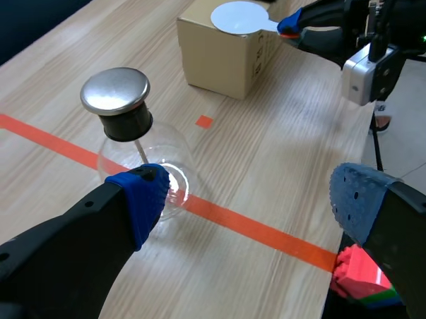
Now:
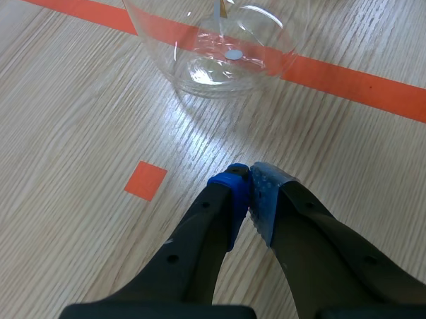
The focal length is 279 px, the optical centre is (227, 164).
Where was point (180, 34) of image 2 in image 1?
hidden
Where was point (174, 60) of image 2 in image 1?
hidden
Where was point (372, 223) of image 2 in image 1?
[221, 291]
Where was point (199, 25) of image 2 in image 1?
hidden
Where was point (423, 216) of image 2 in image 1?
[244, 286]
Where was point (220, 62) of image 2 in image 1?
hidden
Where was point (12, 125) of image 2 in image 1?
[12, 230]
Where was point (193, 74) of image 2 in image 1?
hidden
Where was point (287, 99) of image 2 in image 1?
[187, 222]
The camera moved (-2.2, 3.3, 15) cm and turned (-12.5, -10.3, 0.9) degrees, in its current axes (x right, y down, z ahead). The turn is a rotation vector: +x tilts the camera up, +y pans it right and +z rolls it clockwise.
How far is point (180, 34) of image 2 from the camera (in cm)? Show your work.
Match in image 1: hidden, so can't triangulate
Depth ≈ 19.4 cm
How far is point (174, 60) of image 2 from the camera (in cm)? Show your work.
Match in image 1: hidden, so can't triangulate
Depth ≈ 18.7 cm
